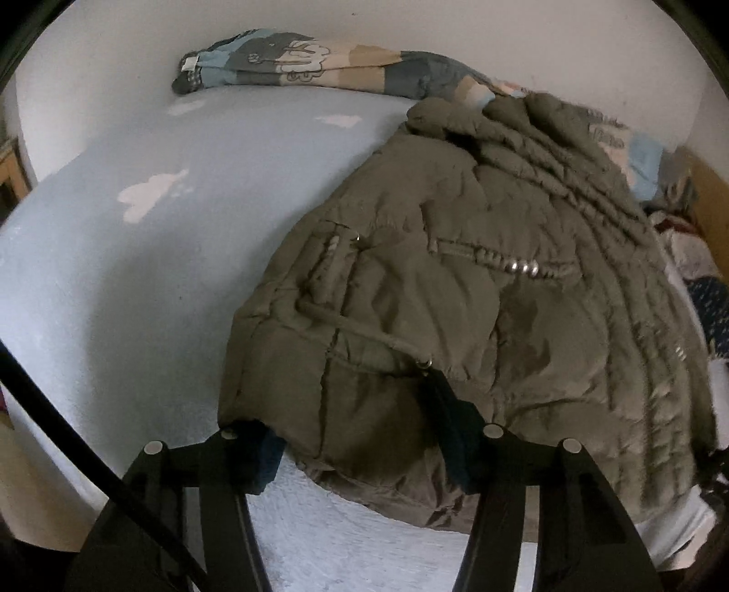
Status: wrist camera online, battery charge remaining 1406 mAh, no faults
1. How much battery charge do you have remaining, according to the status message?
1406 mAh
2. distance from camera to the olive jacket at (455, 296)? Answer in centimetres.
14.6 cm
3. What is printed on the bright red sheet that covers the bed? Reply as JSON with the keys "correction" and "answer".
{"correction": "the sheet is pale blue-grey, not bright red", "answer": "a few whitish patches"}
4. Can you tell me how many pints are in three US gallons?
There are 24 US pints in three US gallons.
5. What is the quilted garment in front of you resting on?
The quilted garment is lying on top of a bed.
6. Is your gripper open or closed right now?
My gripper is open, with its fingers spread apart.
